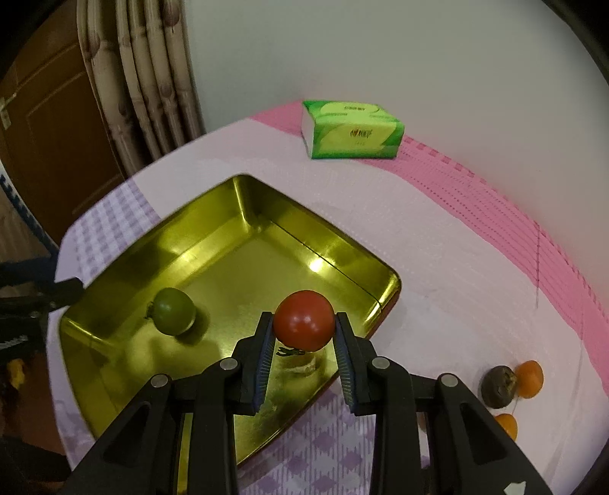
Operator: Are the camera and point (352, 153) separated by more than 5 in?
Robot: Yes.
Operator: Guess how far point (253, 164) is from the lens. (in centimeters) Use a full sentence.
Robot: From the viewpoint of this photo, point (253, 164) is 29.2 cm away.
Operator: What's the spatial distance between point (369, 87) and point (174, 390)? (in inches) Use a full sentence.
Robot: Point (369, 87) and point (174, 390) sit about 19.6 in from each other.
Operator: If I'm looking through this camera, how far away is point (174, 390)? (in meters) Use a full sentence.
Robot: Point (174, 390) appears at a camera distance of 0.064 m.
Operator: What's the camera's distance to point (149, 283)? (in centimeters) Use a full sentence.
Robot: Along the camera's viewing axis, point (149, 283) is 18.8 cm out.
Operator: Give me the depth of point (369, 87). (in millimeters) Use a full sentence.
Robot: From the lens, point (369, 87) is about 346 mm away.
